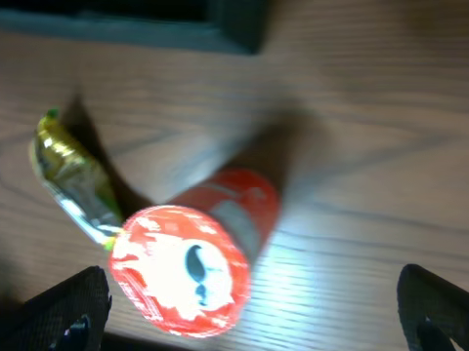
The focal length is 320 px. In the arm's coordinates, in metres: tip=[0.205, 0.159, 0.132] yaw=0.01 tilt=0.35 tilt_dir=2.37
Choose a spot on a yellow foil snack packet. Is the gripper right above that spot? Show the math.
Yellow foil snack packet: at (69, 172)
Spot straight below the gripper: (299, 187)
Offset right in the picture ≈ -0.172 m
Offset up in the picture ≈ 0.008 m
Picture right, in the arm's axes = (cos(yaw), sin(yaw)) = (cos(0.01), sin(0.01)) = (1.000, 0.010)
Picture up, in the arm's axes = (-sin(yaw), cos(yaw)) = (-0.010, 1.000)
Move = offset right × picture right + offset up × picture up = -0.172 × (1.000, 0.010) + 0.008 × (-0.010, 1.000) = (-0.172, 0.006) m
New position = tip + move = (0.205, 0.159) + (-0.172, 0.006) = (0.033, 0.165) m
Length of the move = √((-0.172)² + 0.006²) = 0.172 m
Lined up (within 0.02 m)? 0.172 ≥ 0.02, so no
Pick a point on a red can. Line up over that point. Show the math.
Red can: at (191, 242)
Spot straight below the gripper: (299, 187)
Offset right in the picture ≈ -0.040 m
Offset up in the picture ≈ -0.008 m
Picture right, in the arm's axes = (cos(yaw), sin(yaw)) = (cos(0.01), sin(0.01)) = (1.000, 0.010)
Picture up, in the arm's axes = (-sin(yaw), cos(yaw)) = (-0.010, 1.000)
Move = offset right × picture right + offset up × picture up = -0.040 × (1.000, 0.010) + (-0.008) × (-0.010, 1.000) = (-0.040, -0.008) m
New position = tip + move = (0.205, 0.159) + (-0.040, -0.008) = (0.165, 0.151) m
Length of the move = √((-0.040)² + (-0.008)²) = 0.041 m
Lined up already (within 0.02 m)? 0.041 ≥ 0.02, so no
